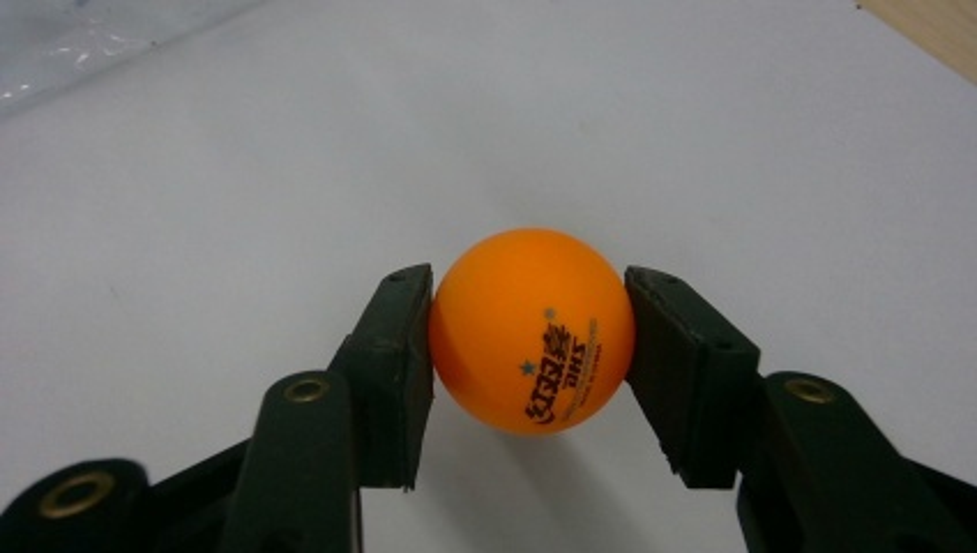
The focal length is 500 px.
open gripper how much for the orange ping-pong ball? 0.034 metres
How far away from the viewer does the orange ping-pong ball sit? 0.068 metres
